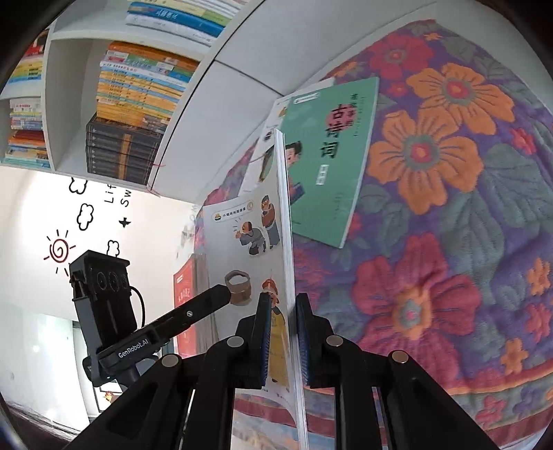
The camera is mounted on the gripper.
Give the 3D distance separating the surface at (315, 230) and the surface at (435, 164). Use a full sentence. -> The Euclidean distance from the surface at (315, 230) to the surface at (435, 164) measures 14.9 cm.
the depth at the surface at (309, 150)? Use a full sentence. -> The surface at (309, 150) has a depth from the camera of 26.2 cm.
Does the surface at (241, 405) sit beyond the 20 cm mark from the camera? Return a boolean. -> true
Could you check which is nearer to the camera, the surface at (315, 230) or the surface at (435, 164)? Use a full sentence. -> Looking at the surface at (315, 230) and the surface at (435, 164), the camera sits closer to the surface at (435, 164).
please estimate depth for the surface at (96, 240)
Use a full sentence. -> The camera depth at the surface at (96, 240) is 124.4 cm.
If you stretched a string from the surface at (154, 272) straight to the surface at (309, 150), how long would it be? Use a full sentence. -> In the real scene, the surface at (154, 272) and the surface at (309, 150) are separated by 165.4 cm, point to point.
